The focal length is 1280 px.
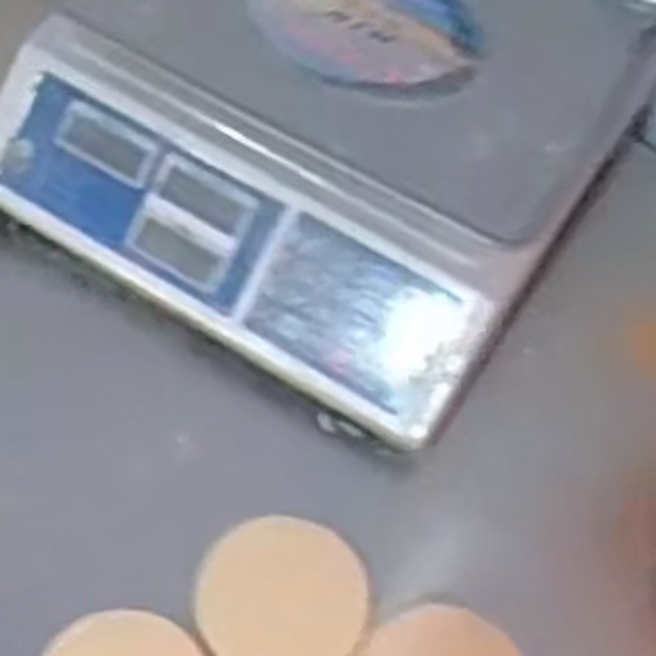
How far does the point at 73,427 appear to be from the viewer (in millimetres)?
760

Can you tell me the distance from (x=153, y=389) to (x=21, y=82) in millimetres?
206

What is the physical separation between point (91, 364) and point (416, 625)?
0.810ft

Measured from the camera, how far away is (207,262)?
0.767 metres

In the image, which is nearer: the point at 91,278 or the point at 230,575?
the point at 230,575

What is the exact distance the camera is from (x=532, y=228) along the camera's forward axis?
0.728 m

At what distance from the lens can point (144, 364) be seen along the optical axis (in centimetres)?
76.6

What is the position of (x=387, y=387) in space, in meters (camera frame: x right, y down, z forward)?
(0.034, 0.034, 0.748)

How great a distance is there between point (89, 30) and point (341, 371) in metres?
0.261

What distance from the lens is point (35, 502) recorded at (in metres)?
0.753

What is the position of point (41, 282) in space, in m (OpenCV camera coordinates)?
(-0.177, -0.028, 0.785)

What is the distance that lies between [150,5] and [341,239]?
0.641 ft

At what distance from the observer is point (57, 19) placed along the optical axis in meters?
0.789

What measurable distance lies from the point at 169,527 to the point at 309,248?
0.185 m

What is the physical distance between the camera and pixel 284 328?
0.752 m

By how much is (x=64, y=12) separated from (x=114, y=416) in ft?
0.824

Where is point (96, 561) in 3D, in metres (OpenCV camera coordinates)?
(-0.136, 0.138, 0.743)

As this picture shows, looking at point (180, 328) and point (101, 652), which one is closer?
point (101, 652)

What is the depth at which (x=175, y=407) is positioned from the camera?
76.3 cm

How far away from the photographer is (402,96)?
31.47 inches
